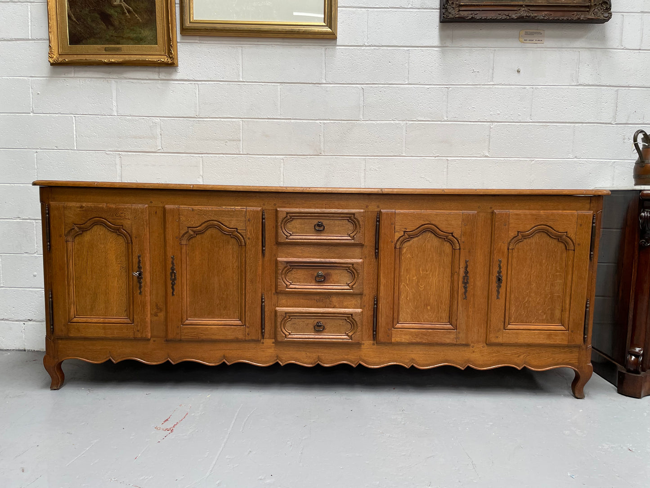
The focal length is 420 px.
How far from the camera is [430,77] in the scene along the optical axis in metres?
2.39

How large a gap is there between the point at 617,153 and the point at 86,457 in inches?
115

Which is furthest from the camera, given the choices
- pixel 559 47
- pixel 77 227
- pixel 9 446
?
pixel 559 47

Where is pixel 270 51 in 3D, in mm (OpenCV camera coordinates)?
(-305, -1075, 2377)

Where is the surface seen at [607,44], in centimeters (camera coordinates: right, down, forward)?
(157, -111, 235)

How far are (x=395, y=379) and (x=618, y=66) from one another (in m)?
2.12

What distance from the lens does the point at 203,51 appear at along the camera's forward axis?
7.81 ft

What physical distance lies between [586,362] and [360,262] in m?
1.11

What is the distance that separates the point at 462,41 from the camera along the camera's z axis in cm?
236

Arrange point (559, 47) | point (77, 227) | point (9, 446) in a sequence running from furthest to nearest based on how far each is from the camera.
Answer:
point (559, 47), point (77, 227), point (9, 446)

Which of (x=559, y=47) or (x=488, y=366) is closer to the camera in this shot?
(x=488, y=366)

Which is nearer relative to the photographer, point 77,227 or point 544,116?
point 77,227

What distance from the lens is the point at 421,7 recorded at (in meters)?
2.35

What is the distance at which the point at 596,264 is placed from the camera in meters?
1.85

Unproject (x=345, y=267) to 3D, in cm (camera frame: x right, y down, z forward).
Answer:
(9, 10, 189)

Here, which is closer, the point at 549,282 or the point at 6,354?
the point at 549,282

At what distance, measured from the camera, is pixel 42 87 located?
7.90ft

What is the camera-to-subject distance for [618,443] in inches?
62.7

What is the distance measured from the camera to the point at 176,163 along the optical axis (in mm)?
2445

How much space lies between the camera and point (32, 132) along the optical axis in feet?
7.98

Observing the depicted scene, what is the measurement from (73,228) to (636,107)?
2981mm

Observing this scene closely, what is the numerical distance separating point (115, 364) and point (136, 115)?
1.39 m

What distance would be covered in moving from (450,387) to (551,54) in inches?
74.4
